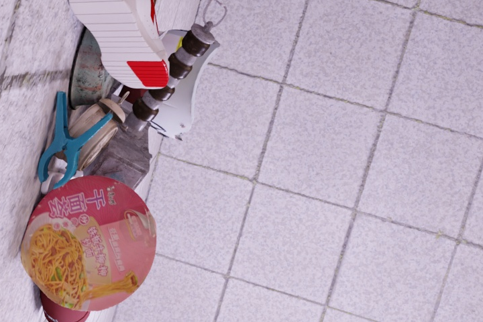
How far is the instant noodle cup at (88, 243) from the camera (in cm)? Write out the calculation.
Edge pixels: (21, 242), (156, 241)
Physical span: about 18.9 cm
Apparent span = sqrt((156 - 21)^2 + (242 - 241)^2) = 135 px
Focal length: about 620 px
Distance from the camera = focal length * physical span / apparent span = 620 * 18.9 / 135 = 86.8 cm
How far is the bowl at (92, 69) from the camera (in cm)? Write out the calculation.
Edge pixels: (86, 28), (86, 105)
Physical span: about 11.2 cm
Apparent span = 105 - 28 = 77 px
Distance from the camera = focal length * physical span / apparent span = 620 * 11.2 / 77 = 90.2 cm
